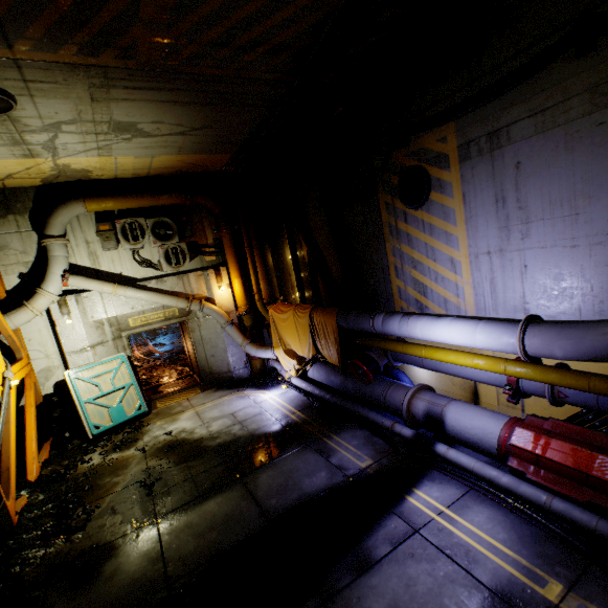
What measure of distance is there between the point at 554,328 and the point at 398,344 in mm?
2907

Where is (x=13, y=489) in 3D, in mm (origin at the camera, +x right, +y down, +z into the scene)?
(-5414, 3455, 6164)

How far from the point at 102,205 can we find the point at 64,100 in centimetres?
433

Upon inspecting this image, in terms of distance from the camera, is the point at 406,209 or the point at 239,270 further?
the point at 239,270

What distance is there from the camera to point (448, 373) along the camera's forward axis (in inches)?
245

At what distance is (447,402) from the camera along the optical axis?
6.04 m

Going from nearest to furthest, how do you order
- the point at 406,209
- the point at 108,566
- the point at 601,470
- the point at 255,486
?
1. the point at 601,470
2. the point at 108,566
3. the point at 255,486
4. the point at 406,209

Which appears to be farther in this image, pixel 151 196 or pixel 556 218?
pixel 151 196

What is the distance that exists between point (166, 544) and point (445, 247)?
6.94 meters

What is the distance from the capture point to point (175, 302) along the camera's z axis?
1070 centimetres

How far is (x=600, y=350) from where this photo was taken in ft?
12.0

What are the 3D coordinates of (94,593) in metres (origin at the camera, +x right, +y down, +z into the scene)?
(-2.81, 3.89, 4.39)

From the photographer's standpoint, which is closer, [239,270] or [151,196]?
[151,196]

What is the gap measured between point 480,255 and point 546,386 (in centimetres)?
239

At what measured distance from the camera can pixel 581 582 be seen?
11.1ft

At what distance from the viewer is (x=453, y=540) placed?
13.6 feet

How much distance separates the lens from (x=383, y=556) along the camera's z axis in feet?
13.5

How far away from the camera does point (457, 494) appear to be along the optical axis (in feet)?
15.9

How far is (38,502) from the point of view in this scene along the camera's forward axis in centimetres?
660

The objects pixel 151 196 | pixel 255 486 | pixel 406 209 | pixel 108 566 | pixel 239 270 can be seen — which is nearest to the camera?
pixel 108 566

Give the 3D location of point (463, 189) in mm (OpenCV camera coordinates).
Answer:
(2798, -1997, 5936)

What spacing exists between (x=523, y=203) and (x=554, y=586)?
4.88 m

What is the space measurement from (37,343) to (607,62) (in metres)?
13.1
